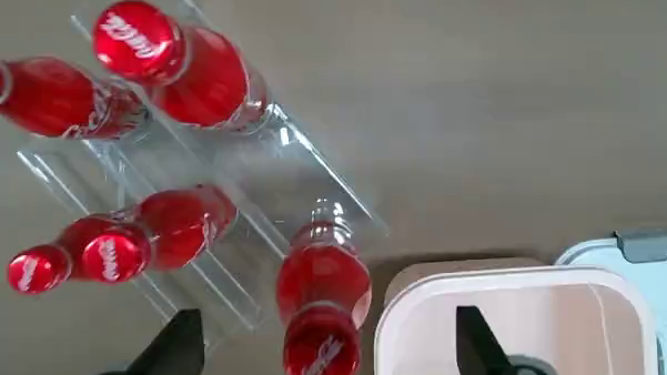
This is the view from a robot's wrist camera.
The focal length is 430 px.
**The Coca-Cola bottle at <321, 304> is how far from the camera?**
approx. 17.2 centimetres

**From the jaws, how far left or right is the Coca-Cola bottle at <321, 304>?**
0.6 centimetres to the left

